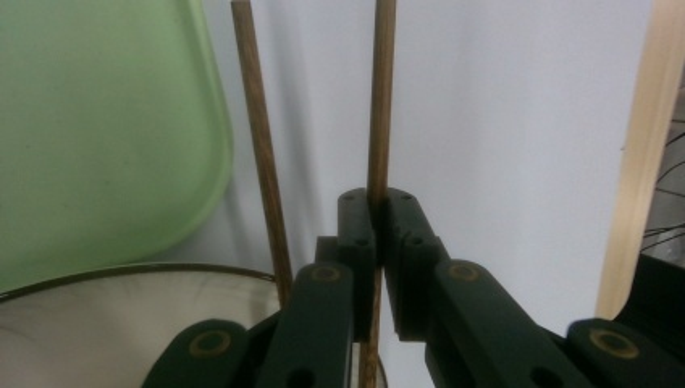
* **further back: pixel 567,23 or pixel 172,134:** pixel 567,23
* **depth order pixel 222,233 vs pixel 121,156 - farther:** pixel 222,233
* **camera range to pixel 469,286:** 0.065 m
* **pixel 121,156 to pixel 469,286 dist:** 0.107 m
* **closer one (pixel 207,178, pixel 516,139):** pixel 207,178
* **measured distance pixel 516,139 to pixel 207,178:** 0.154 m
